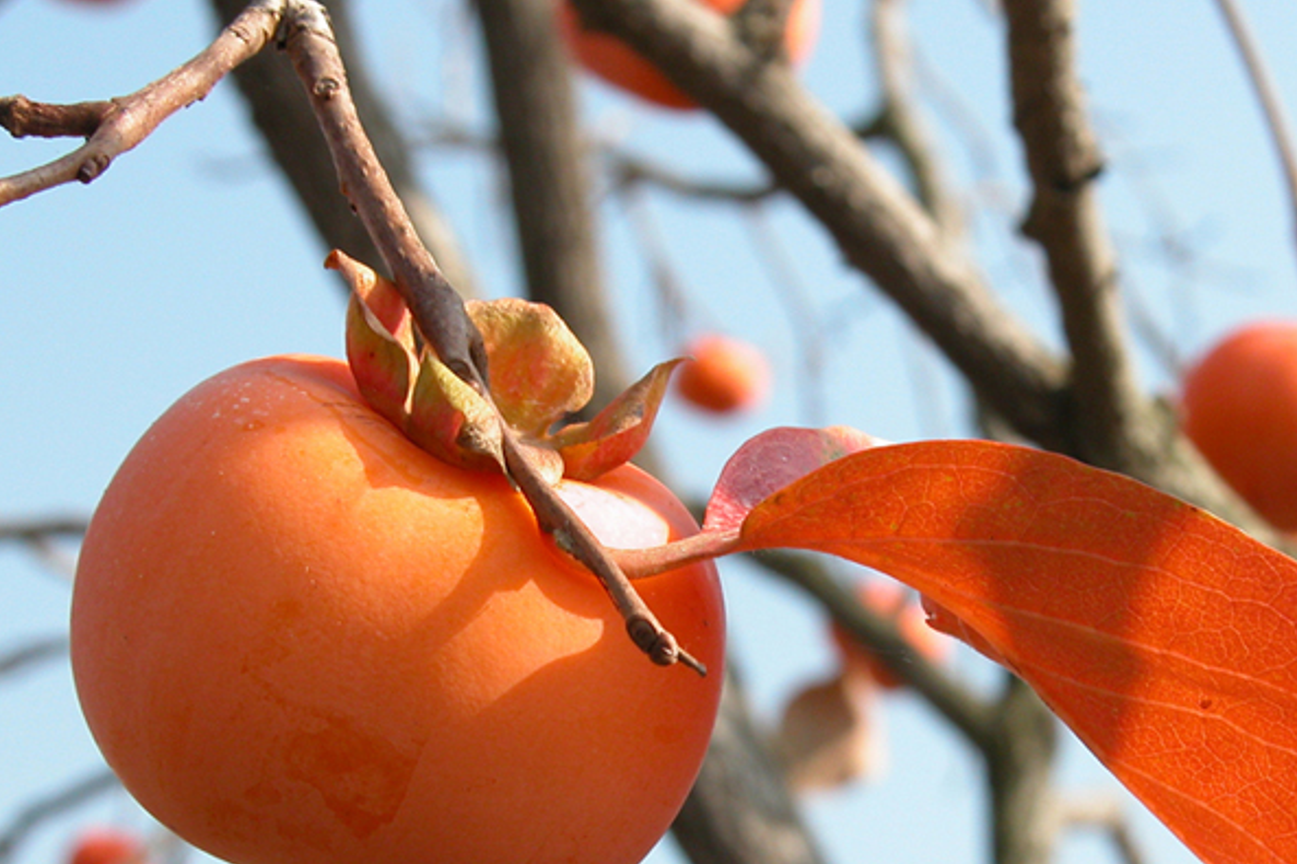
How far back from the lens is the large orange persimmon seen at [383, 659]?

10.9 inches

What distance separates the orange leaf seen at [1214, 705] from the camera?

11.5 inches

